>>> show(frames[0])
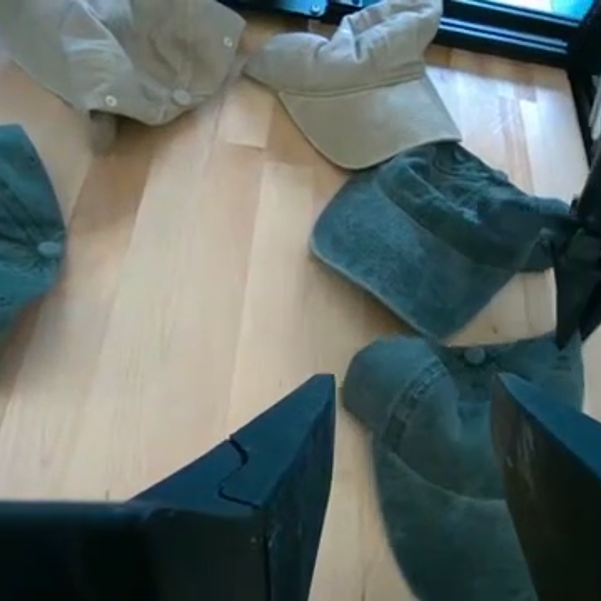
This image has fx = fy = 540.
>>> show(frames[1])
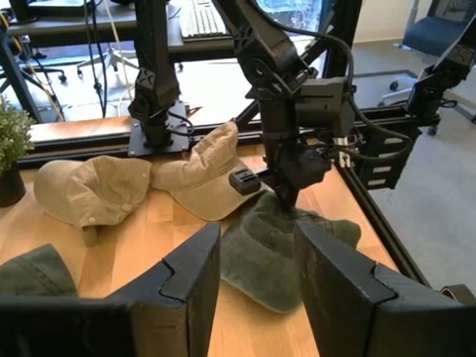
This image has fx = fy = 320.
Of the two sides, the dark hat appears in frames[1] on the left.
